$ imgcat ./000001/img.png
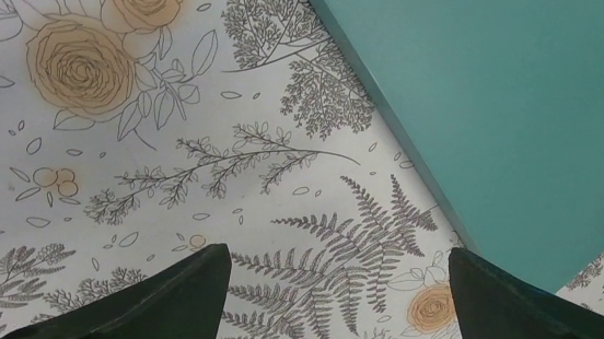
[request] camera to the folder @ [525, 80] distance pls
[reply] 8.7 inches
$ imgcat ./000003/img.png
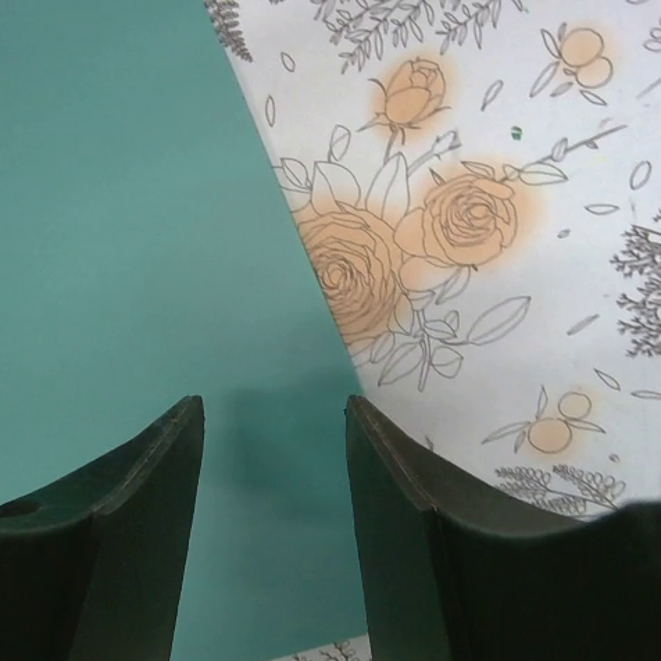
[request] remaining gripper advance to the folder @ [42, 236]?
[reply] 2.8 inches
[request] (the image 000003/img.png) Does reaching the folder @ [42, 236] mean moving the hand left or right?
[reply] left
